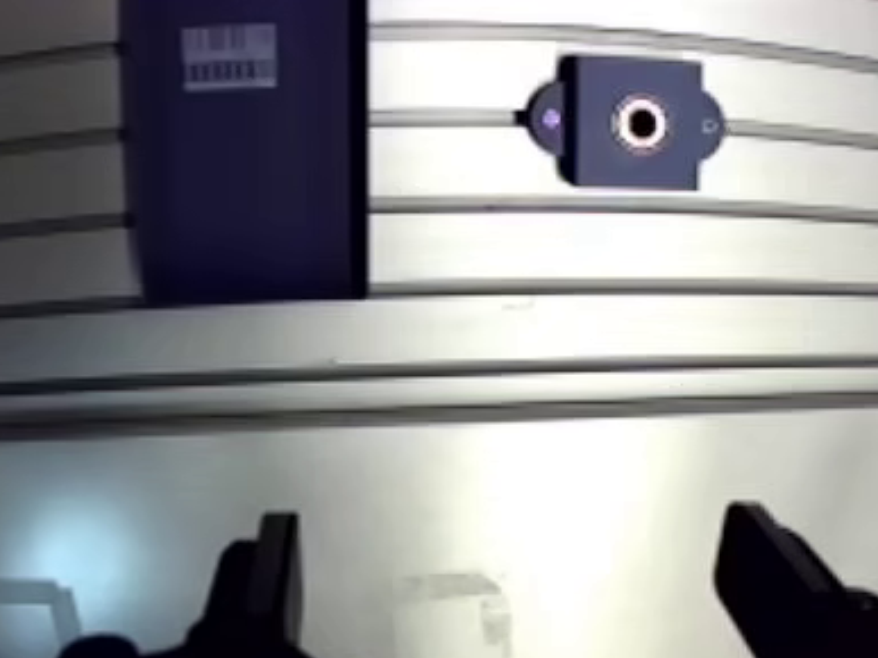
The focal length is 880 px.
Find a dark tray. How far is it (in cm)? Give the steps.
Location: (246, 209)
Opposite edges: (125, 149), (366, 149)
Apparent size = 366 − 125 = 241 px
True size ≈ 13.0 cm
Depth = focal length × true size / apparent size = 880 × 13.0 / 241 = 47.5 cm
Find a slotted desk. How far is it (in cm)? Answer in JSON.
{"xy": [538, 427], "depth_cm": 52.8}
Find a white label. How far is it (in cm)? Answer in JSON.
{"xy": [230, 53], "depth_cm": 43.8}
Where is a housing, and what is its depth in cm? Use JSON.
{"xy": [631, 125], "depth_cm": 44.6}
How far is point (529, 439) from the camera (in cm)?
53.1
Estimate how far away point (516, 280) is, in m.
0.507
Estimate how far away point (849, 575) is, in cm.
58.2
